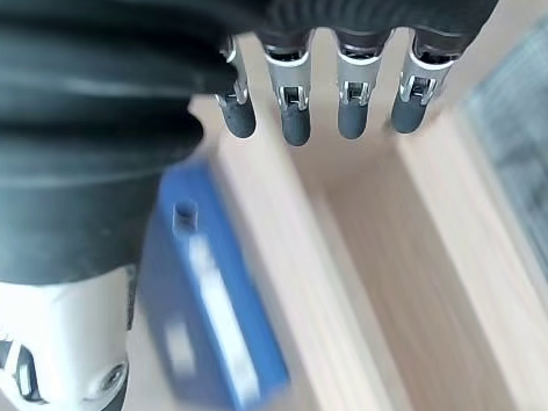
[request] Which is more close to camera, point column 121, row 314 or point column 523, row 315? Answer in a sentence.
[reply] Point column 121, row 314 is closer to the camera.
[request] What is the distance between the camera and point column 507, row 209? Answer in a sentence.
[reply] It's about 58.4cm away.
[request] how far away is point column 42, row 345 from the camera in this shot
Answer in a sentence.
[reply] The depth is 9.0cm.
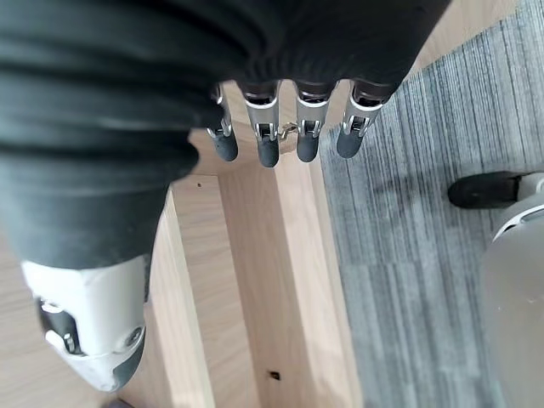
[request] Which is more close to camera, point column 118, row 257 or point column 87, row 371? Answer in a sentence.
[reply] Point column 118, row 257 is closer to the camera.
[request] What is the distance between the camera and point column 401, row 240? Answer in a sentence.
[reply] It's about 61.3cm away.
[request] how far away is point column 207, row 127 from the camera in this shot
Answer in a sentence.
[reply] The depth is 7.1cm.
